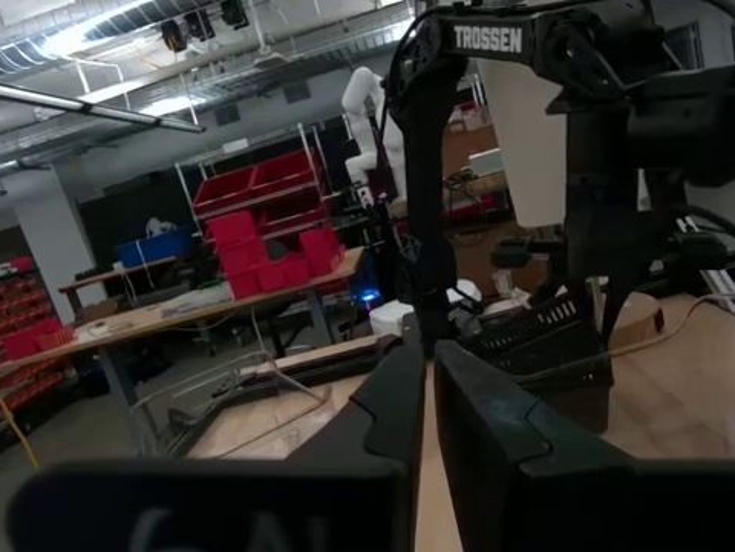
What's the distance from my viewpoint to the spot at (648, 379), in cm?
About 51.2 cm.
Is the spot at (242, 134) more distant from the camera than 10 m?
Nope
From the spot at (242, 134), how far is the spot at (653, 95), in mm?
Roughly 5121 mm.
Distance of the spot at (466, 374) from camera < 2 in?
Nope
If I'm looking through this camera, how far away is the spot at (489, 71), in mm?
The depth is 592 mm.
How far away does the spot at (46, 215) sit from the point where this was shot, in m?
Looks like 5.153 m.
